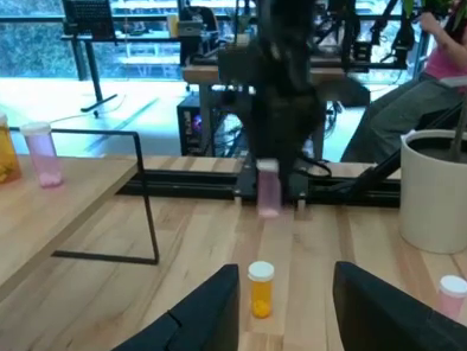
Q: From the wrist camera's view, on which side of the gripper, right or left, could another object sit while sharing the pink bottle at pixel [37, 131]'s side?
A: left
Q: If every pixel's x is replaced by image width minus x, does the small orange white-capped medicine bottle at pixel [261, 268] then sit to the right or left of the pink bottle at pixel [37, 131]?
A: left
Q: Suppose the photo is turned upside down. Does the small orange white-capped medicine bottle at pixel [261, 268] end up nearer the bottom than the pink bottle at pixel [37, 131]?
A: no
